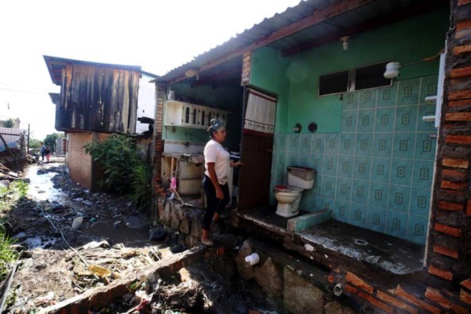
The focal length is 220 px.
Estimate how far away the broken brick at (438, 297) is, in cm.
197.3
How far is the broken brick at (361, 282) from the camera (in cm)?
261.1
